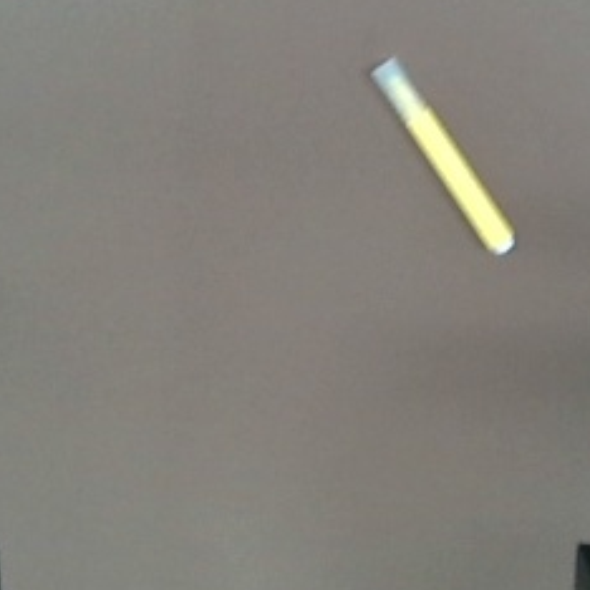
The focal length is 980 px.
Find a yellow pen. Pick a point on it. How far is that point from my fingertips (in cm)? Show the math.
Where the fingertips would meet: pixel (297, 568), depth ≈ 16.4 cm
Yellow pen: pixel (419, 119), depth ≈ 56.2 cm
Forward = object depth − fingertip depth = 56.2 − 16.4 = 39.8 cm
Right of the fingertips ≈ 4.4 cm
Down from the fingertips ≈ -11.3 cm
Distance = √(forward² + right² + down²) = √(39.8² + 4.4² + (-11.3)²) = 41.6 cm
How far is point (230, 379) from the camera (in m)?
0.600
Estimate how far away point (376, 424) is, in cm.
61.2
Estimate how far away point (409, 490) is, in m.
0.625
